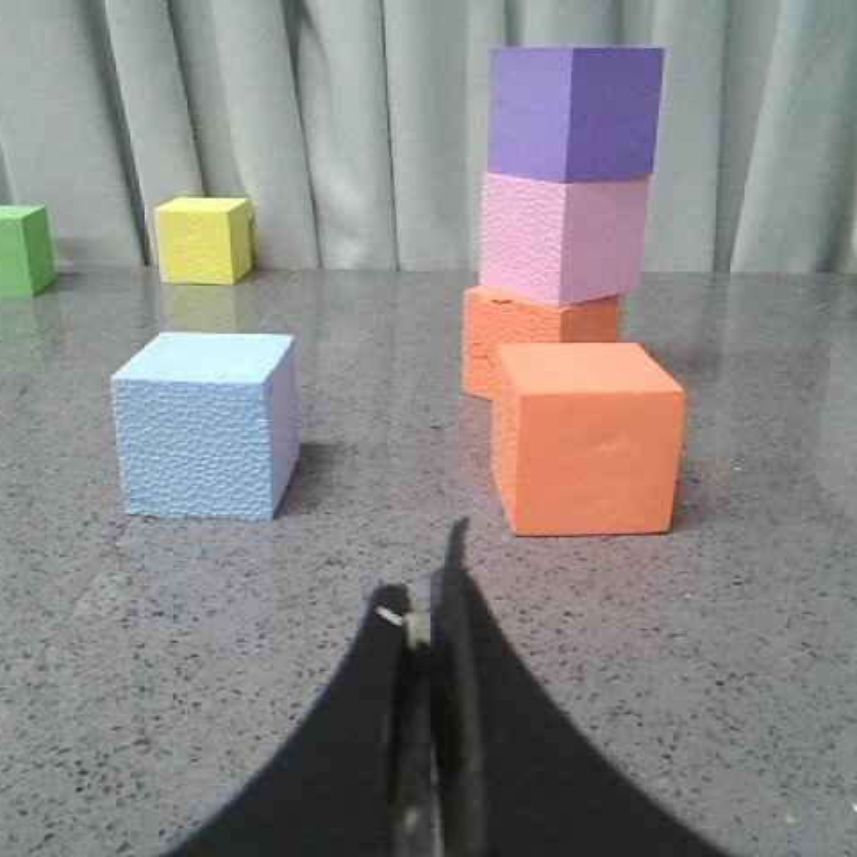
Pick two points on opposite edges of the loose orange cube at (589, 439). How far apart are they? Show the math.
True size ≈ 7.9 cm
Endpoints: (589, 343), (589, 532)
Size in the image = 532 − 343 = 189 px
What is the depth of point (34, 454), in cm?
41.2
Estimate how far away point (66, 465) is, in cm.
40.2
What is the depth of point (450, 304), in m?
0.67
